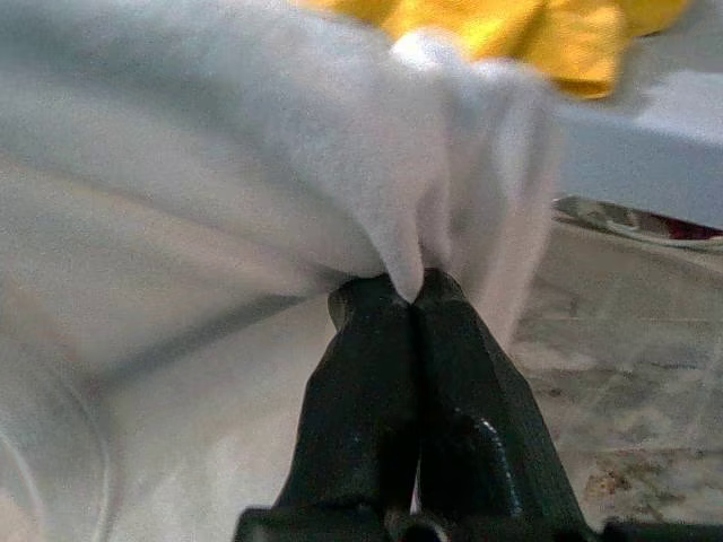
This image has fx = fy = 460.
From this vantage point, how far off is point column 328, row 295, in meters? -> 0.09 m
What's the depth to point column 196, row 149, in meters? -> 0.07 m
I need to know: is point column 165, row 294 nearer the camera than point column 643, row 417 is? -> yes
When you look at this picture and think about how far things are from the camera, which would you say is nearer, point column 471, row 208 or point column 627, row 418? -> point column 471, row 208
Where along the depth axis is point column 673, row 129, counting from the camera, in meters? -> 0.20 m
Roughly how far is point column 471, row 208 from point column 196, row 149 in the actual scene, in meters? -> 0.05 m
